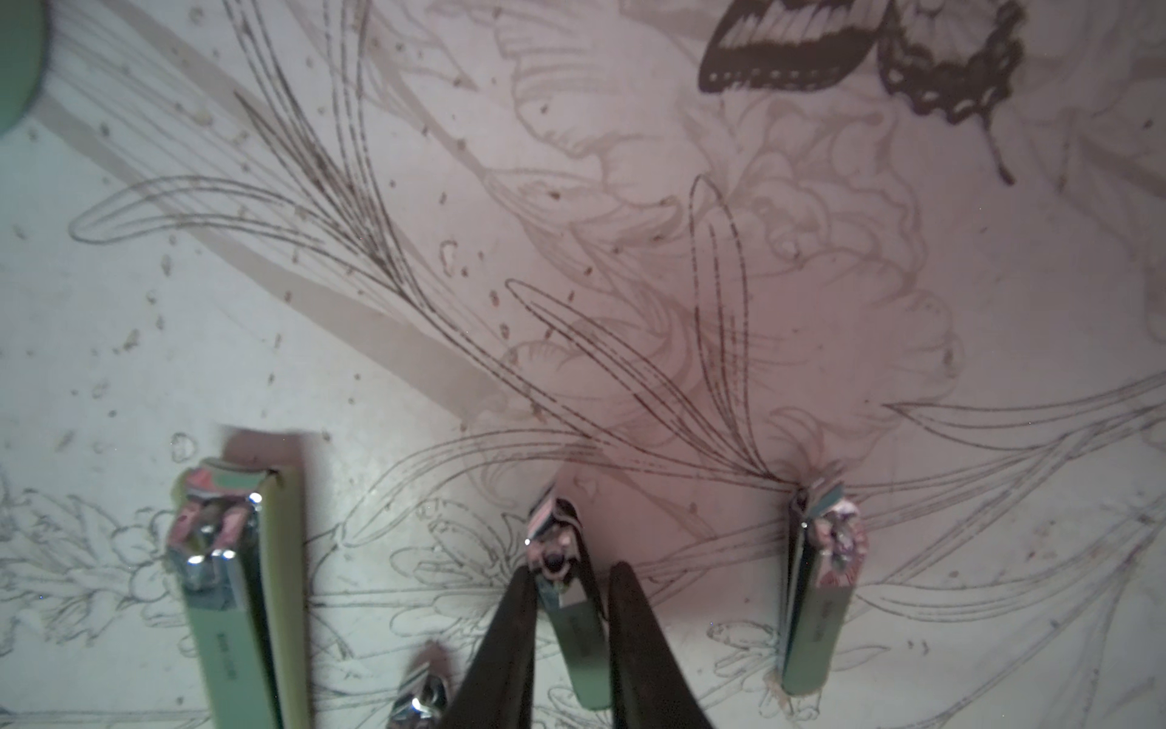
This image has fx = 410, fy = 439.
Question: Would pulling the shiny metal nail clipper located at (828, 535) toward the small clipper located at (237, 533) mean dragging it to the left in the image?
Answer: Yes

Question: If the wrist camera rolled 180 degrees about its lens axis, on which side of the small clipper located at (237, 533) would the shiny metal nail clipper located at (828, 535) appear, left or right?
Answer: Left

